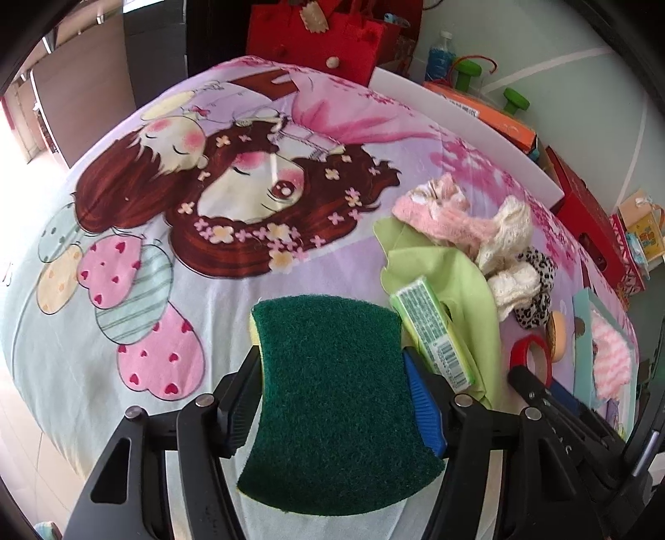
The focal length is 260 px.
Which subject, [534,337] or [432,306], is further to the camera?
[534,337]

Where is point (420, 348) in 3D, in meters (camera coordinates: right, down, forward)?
(0.045, 0.031, 0.120)

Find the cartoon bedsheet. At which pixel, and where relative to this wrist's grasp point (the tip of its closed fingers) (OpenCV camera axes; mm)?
[175, 233], offset (-114, -73, 29)

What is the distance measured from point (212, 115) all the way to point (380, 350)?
27.0 cm

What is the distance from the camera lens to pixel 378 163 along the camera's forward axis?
23.1cm

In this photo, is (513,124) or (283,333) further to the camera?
(513,124)

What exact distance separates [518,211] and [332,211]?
0.141 meters

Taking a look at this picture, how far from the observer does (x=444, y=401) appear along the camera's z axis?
0.075 metres

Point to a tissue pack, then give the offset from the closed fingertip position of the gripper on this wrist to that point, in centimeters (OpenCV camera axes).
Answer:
(432, 328), offset (5.1, -1.3, -1.1)

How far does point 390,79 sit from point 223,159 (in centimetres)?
33.4

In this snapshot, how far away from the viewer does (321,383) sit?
0.093 m

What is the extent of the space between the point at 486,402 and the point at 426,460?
0.069 m

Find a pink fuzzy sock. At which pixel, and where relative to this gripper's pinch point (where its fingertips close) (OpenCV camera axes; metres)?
[441,216], offset (0.072, -0.080, 0.022)

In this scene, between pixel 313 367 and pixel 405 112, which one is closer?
pixel 313 367

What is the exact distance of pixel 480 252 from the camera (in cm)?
15.3

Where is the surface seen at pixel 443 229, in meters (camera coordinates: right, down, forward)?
(0.074, -0.037, 0.154)

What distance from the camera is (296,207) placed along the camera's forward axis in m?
0.188

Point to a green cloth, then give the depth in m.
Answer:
(453, 287), 0.166 m

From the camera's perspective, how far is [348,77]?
0.350 metres

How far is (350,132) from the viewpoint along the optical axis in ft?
0.809

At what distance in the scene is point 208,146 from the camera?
19.1cm
